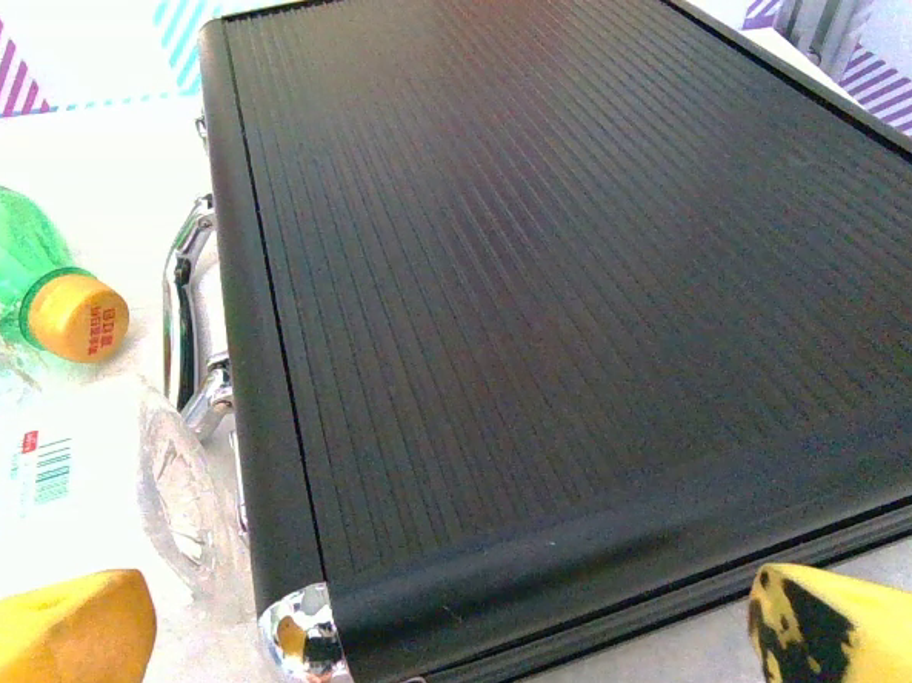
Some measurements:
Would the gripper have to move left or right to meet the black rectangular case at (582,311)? right
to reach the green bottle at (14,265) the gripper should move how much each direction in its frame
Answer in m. left: 0.155, then up: 0.012, then forward: 0.141
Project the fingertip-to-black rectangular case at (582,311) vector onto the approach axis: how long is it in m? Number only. 0.062
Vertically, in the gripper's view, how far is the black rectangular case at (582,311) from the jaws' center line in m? up: 0.024
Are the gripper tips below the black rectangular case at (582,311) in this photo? yes
